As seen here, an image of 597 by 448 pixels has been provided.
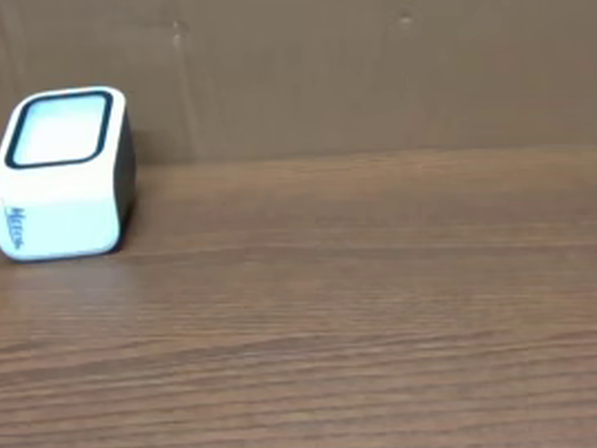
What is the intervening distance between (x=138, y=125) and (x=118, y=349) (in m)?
0.28

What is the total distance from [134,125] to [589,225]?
15.27 inches

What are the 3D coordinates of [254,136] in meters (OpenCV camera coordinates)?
(-0.039, -0.078, 0.635)

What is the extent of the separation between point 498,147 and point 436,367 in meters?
0.29

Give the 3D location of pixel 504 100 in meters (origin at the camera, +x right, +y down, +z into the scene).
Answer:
(0.173, -0.103, 0.596)

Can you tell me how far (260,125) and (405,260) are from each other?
0.717 ft

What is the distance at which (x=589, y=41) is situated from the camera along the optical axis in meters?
0.56

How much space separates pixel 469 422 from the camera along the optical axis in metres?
0.34

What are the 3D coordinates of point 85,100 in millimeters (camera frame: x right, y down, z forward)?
(-163, -95, 551)

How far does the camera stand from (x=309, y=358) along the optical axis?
39.8cm

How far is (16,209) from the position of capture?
0.50m

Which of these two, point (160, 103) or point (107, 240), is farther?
point (160, 103)

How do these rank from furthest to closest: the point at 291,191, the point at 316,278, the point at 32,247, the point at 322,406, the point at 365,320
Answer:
the point at 291,191 > the point at 32,247 > the point at 316,278 > the point at 365,320 > the point at 322,406

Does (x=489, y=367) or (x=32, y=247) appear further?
(x=32, y=247)

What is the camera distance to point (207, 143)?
2.111ft

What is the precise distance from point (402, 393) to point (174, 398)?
118 millimetres

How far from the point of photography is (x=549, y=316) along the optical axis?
0.41 meters

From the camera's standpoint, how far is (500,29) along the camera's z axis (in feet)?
1.86

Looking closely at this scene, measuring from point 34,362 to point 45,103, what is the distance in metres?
0.23

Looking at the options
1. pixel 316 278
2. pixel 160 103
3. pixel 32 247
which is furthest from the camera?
pixel 160 103

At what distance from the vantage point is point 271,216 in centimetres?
54.6

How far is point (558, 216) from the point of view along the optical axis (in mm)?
503

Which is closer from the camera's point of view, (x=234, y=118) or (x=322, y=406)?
(x=322, y=406)
